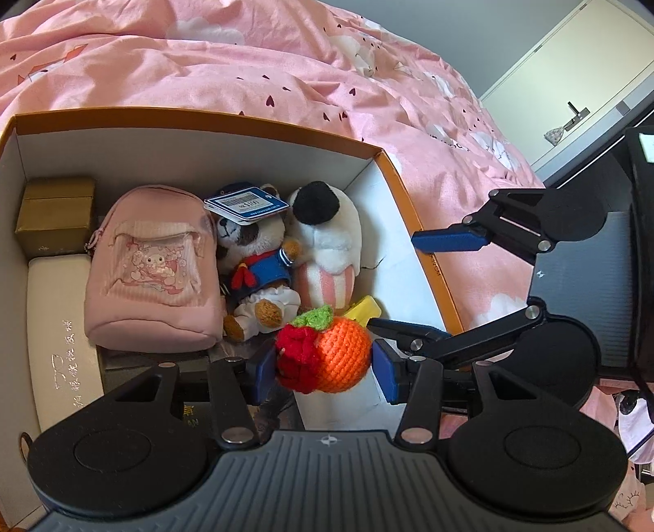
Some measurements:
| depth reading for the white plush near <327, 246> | 235 mm |
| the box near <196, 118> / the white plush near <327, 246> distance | 134 mm |
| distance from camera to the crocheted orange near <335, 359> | 137 mm |
